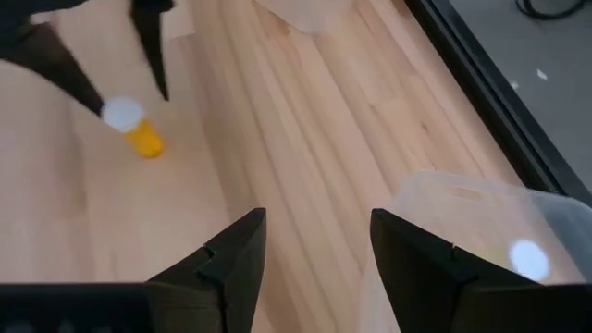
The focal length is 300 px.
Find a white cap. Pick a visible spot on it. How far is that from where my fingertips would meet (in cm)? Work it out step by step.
Where the fingertips would meet: pixel (324, 218), depth ≈ 10.9 cm
White cap: pixel (122, 109), depth ≈ 22.1 cm
Ahead = object depth - fingertip depth = 22.1 - 10.9 = 11.2 cm
Right of the fingertips ≈ -13.8 cm
Down from the fingertips ≈ -6.1 cm
Total distance = sqrt(ahead^2 + right^2 + down^2) = sqrt(11.2^2 + (-13.8)^2 + (-6.1)^2) = 18.8 cm
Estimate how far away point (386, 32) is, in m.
0.348
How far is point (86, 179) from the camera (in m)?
0.260
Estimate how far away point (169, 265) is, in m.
0.240
